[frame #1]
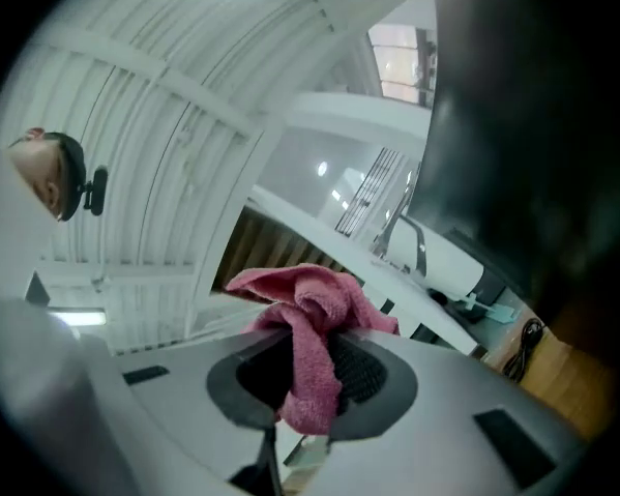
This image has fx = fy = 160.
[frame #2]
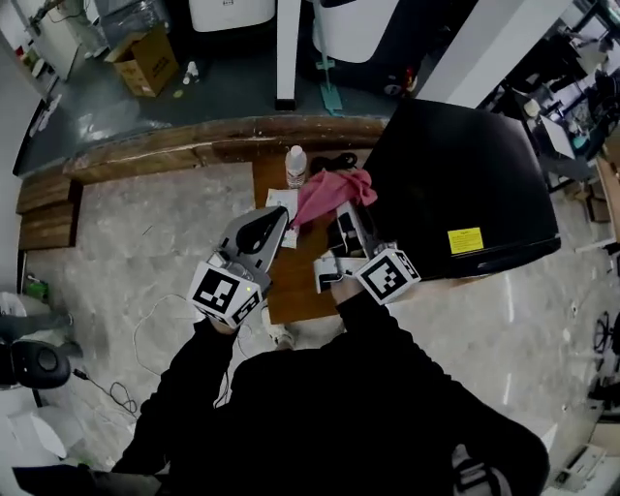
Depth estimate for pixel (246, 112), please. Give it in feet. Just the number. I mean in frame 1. 4.2
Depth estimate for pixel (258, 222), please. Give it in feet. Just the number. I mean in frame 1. 6.6
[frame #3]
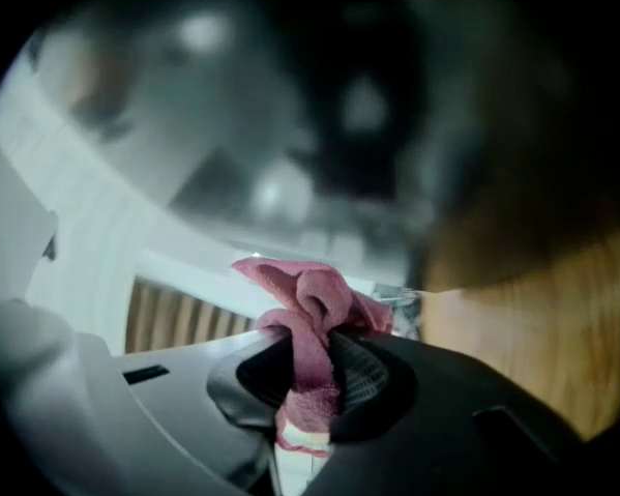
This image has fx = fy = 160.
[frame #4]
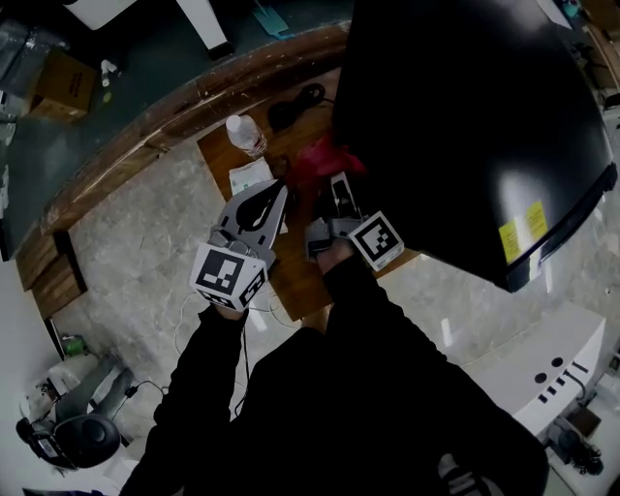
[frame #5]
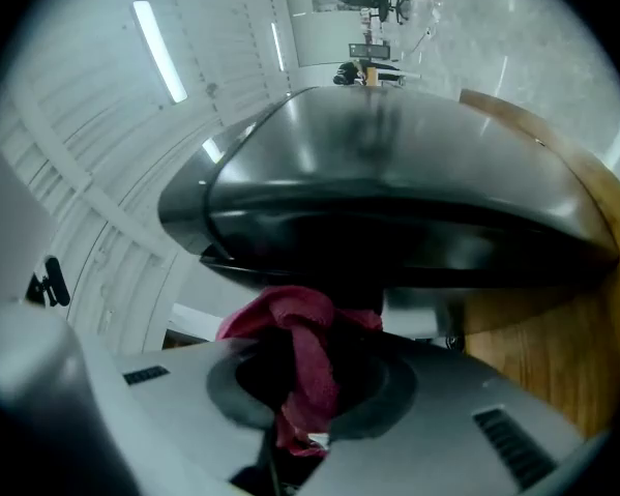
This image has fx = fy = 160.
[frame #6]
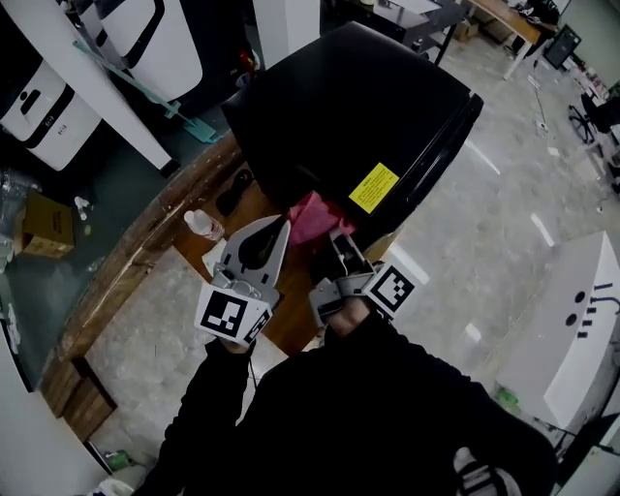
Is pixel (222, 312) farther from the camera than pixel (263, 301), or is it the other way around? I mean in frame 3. pixel (222, 312)
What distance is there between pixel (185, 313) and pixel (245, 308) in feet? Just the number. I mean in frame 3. 4.7
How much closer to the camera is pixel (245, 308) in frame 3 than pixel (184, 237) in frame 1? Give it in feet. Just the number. 1.9
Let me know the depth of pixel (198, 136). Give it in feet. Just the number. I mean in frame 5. 5.0
